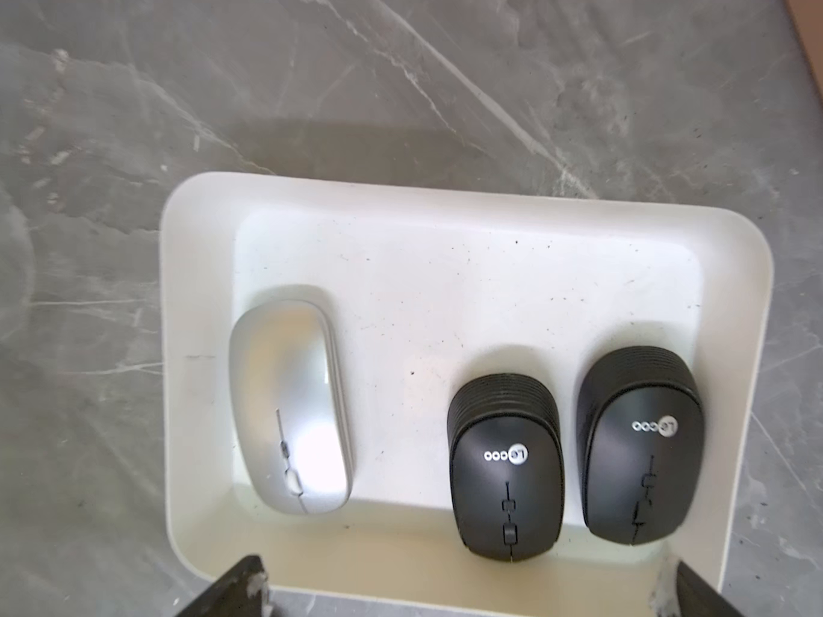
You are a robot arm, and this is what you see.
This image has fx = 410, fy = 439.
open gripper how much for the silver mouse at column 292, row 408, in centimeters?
I'd put it at 5.8 centimeters.
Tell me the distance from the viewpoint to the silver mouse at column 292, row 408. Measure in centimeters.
21.6 centimeters from the camera.
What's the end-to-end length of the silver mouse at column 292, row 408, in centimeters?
Somewhere around 11.3 centimeters.
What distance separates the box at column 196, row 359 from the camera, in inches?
Somewhere near 8.7 inches.
